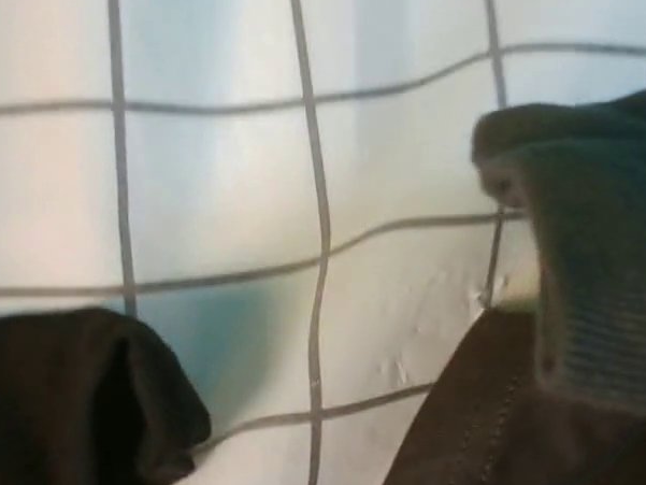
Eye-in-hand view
**Find the depth of pixel (32, 270). [metres] Tell me briefly.**
Depth: 0.221 metres.

**Is pixel (10, 230) in excess of 0.3 metres from the lens?**
No

**Report the depth value at pixel (18, 77). [metres] Tell me briefly.**
0.222 metres from the camera.

**Range to pixel (105, 462)? [metres] Tell me briefly.**
Roughly 0.207 metres from the viewpoint.

**In this picture, how far from the camera is pixel (22, 30)? [metres] Tell me briefly.**
Estimated at 0.222 metres.

**What's the range from the camera to pixel (45, 328)? [metres] Tell me briefly.**
Close to 0.215 metres.

**Let me check the distance from pixel (45, 328) to pixel (22, 30). [metres] Tell me briefly.**
Best guess: 0.065 metres.

**Where along the depth axis is pixel (195, 319), counting from the camera? [metres] Tell me briefly.**
Depth: 0.222 metres.

